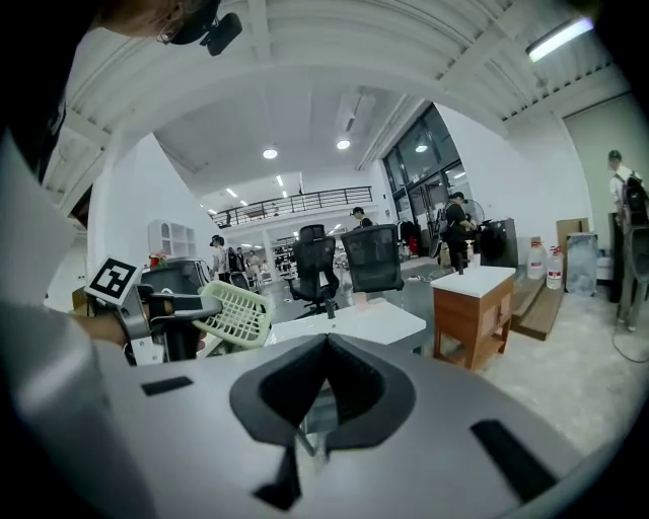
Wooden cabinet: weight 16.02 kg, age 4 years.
Q: What's the camera depth reading for the point at (264,226)? I need it in m. No need to be exact. Leave out the unit.
A: 6.1
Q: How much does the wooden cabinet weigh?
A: The wooden cabinet weighs 16.02 kg.
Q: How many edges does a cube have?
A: Twelve edges.
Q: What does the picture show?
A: A fisheye view from a gripper shows a large white room with office chairs, tables, a wooden cabinet and several people.
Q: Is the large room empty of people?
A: No, several people are there.
Q: Looking at this photo, what's the depth of the point at (345,150)? I need it in m. No need to be exact. Leave out the unit.
A: 5.9
Q: Which one is farther, camera-wise: the point at (407,155) or the point at (229,184)?
A: point at (229,184)
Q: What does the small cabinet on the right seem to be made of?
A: Brown wood with a white top.
Q: The white table at (355,323) — depth? I need it in m. No need to be exact. Leave out the unit.
A: 0.7
